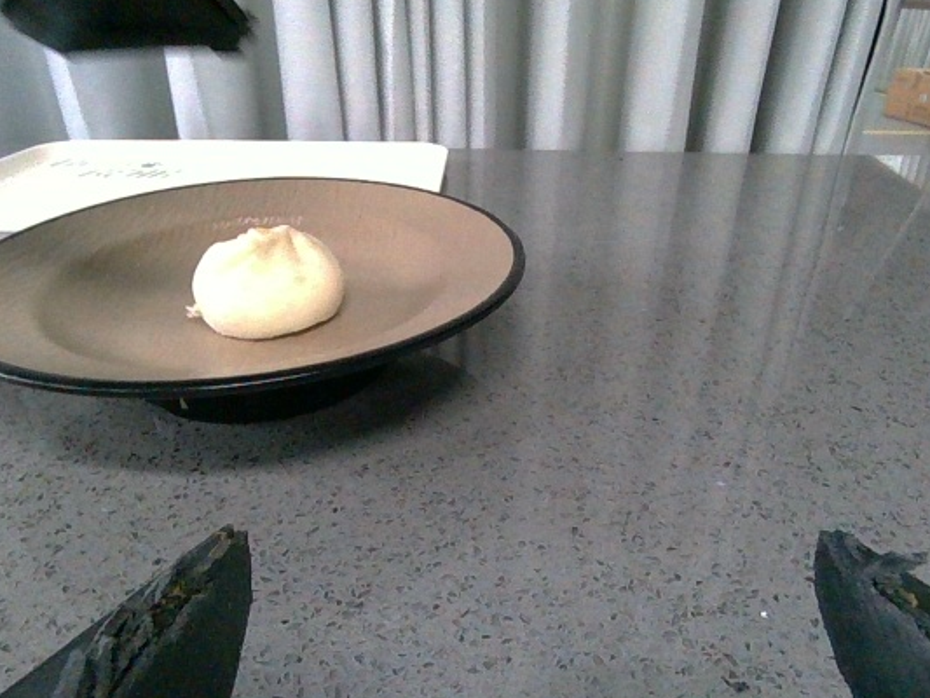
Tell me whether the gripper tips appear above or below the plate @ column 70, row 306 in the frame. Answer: below
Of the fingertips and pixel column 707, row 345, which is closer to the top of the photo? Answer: pixel column 707, row 345
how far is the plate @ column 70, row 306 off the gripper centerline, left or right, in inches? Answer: 6.6 left
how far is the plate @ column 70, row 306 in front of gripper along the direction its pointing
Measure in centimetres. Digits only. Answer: 18.6
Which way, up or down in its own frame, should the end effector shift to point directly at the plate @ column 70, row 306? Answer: down
